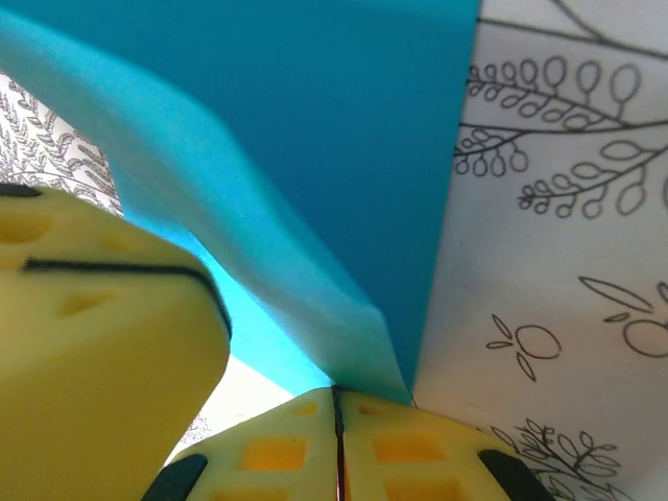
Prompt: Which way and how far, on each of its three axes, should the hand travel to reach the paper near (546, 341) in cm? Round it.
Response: Approximately 3 centimetres to the right, 4 centimetres up and 2 centimetres back.

